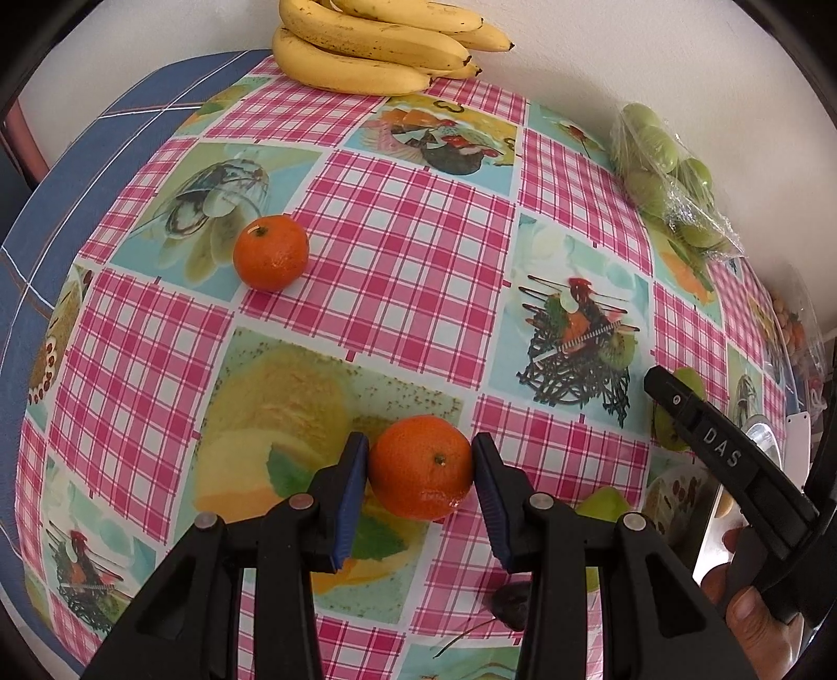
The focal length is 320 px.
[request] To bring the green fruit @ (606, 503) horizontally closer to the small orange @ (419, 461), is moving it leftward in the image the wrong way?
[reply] No.
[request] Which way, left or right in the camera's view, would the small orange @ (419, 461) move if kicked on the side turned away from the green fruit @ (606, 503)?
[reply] Right.
